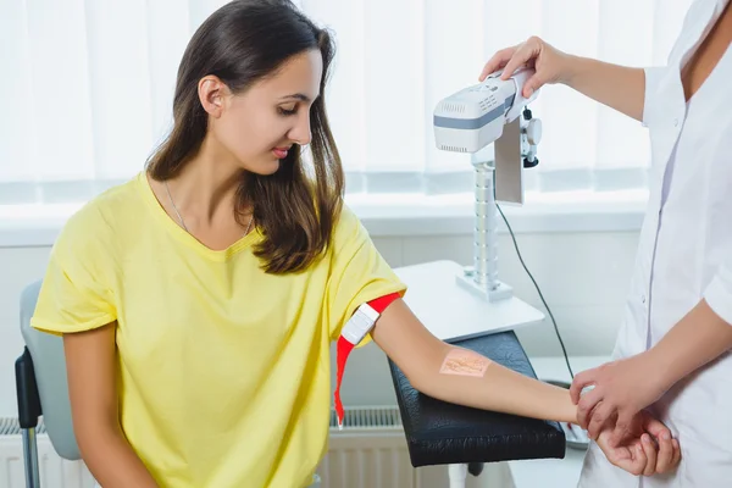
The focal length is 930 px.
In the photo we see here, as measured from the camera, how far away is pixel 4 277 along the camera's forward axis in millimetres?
2117

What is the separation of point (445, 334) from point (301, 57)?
52 centimetres

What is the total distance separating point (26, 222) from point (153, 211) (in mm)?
831

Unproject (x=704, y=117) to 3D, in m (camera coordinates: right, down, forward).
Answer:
(0.41, -0.15, 1.12)

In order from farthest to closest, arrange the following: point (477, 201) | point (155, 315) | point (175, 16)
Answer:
point (175, 16)
point (477, 201)
point (155, 315)

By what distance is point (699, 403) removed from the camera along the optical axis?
1.17 m

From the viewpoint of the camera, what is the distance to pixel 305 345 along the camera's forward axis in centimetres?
145

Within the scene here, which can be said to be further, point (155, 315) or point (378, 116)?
point (378, 116)

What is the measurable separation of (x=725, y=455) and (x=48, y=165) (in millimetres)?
1579

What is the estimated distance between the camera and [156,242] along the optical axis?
55.2 inches

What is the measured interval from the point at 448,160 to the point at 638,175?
0.45 m

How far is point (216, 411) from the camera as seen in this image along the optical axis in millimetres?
1439

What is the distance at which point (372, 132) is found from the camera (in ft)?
6.91

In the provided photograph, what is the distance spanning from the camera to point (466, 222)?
211 centimetres

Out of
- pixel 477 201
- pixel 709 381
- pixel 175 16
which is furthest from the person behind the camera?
pixel 175 16

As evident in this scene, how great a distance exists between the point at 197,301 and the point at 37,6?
98cm

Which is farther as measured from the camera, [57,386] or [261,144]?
[57,386]

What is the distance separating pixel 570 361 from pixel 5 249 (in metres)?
1.28

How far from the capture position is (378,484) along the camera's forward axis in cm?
213

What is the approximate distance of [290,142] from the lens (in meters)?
1.37

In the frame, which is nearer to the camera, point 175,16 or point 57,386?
point 57,386

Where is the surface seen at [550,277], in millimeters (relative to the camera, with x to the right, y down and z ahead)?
(431, 78, 2172)

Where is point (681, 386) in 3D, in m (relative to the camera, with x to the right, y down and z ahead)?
(0.40, 0.18, 1.20)
